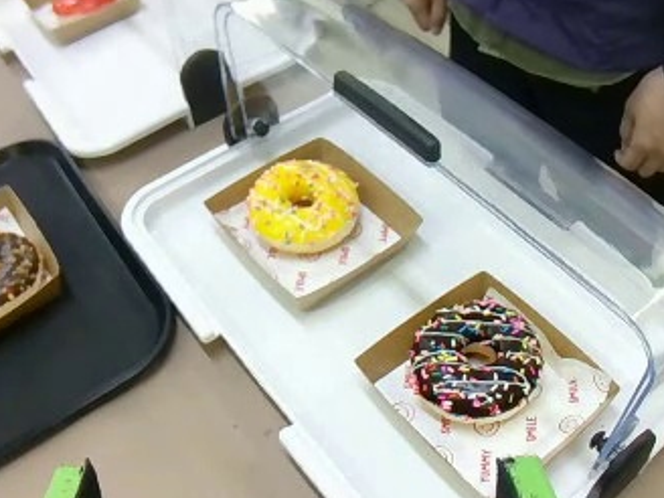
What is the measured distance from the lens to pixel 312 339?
555mm

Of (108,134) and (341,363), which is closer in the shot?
(341,363)

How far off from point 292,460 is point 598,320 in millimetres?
256

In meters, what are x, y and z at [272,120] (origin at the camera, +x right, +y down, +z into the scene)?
(-0.056, -0.119, 0.671)

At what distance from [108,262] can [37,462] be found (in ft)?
0.637

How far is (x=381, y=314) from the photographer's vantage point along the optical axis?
56.5 centimetres

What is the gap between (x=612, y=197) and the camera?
0.417 metres

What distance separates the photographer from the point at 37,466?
19.81 inches

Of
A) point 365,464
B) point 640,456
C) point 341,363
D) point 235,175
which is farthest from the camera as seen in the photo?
point 235,175

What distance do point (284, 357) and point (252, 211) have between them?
0.132 m

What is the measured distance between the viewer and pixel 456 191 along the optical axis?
640 millimetres

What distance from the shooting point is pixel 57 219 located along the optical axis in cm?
66.6

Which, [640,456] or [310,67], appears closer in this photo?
[640,456]

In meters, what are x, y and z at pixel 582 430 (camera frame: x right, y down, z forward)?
(0.171, 0.124, 0.471)

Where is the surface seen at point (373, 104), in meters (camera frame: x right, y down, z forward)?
(0.024, -0.085, 0.426)

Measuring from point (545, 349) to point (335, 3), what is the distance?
1.037 feet

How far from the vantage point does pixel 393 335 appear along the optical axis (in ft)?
1.710

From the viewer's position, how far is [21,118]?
2.551 feet

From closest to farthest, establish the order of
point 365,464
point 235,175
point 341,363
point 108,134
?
point 365,464, point 341,363, point 235,175, point 108,134

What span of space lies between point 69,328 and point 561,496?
1.328ft

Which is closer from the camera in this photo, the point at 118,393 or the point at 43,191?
the point at 118,393

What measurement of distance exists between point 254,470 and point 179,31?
1.435ft

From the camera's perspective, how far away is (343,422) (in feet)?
1.664
